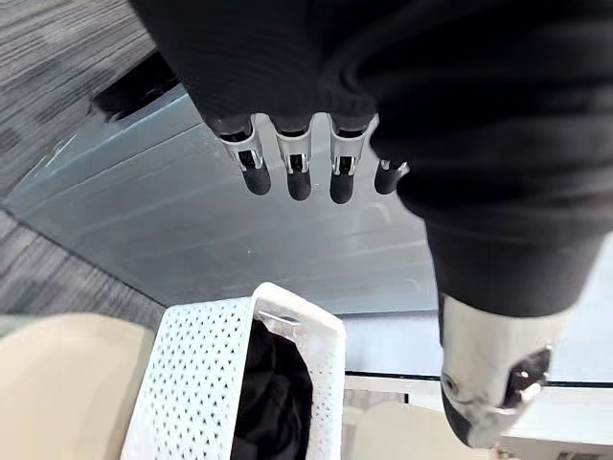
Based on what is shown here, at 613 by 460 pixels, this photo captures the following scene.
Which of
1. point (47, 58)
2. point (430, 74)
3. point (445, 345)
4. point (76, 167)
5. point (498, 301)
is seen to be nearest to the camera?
point (430, 74)

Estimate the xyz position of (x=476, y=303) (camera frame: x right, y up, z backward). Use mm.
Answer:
(38, -15, -67)

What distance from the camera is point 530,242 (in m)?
0.050

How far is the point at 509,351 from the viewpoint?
0.238 ft

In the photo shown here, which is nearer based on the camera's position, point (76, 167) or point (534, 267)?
point (534, 267)

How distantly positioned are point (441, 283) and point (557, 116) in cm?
4.3

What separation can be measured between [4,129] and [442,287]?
81.0cm

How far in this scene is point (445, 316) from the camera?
0.260ft

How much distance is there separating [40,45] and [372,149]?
915 mm

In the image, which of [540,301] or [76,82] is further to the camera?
[76,82]

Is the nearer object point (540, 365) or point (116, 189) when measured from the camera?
point (540, 365)

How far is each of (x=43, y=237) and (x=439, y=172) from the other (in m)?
0.751

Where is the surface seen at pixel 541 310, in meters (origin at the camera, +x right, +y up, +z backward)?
(0.045, -0.014, -0.057)

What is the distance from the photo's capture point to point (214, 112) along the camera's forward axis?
2.86 inches

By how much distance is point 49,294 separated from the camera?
56.0 cm

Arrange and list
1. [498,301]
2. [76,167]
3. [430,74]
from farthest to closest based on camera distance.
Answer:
[76,167] > [498,301] > [430,74]

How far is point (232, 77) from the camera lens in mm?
58

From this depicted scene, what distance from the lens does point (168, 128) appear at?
31.1 cm

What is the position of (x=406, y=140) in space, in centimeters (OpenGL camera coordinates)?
(1.6, 1.7, -5.1)

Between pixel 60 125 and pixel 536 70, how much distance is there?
0.864 meters

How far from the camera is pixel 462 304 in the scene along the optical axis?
0.229ft

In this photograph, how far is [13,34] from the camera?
0.573 m
